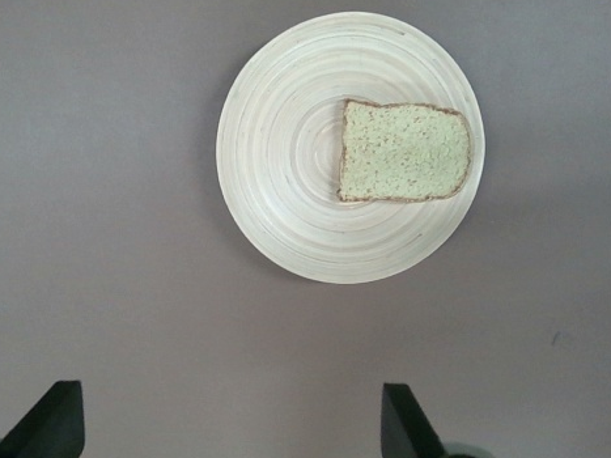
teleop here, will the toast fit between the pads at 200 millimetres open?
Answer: Yes.
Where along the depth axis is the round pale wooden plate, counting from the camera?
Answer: 593 millimetres.
